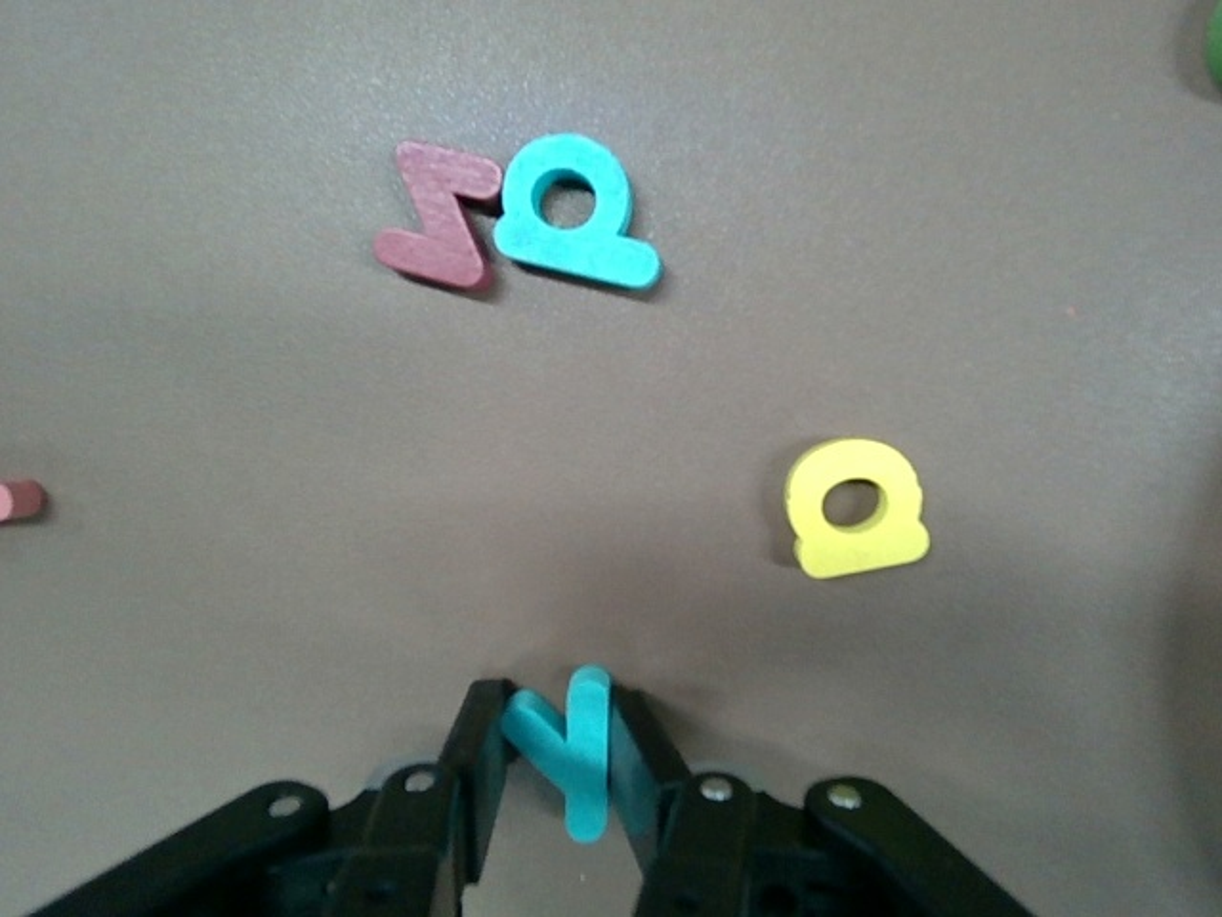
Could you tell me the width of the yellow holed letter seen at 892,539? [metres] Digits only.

0.024

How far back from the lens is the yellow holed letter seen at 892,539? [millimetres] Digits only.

138

